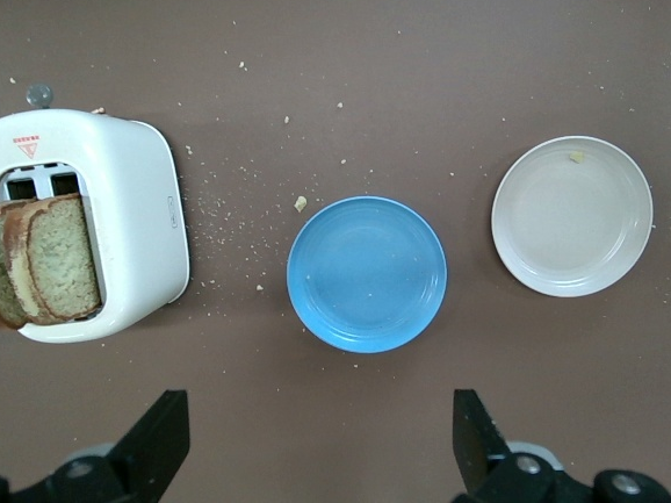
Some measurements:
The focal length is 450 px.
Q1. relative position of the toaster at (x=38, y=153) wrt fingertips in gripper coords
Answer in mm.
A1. 275 millimeters to the left, 109 millimeters up and 252 millimeters forward to get there.

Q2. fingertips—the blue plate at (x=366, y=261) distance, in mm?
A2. 408 millimeters in a straight line.

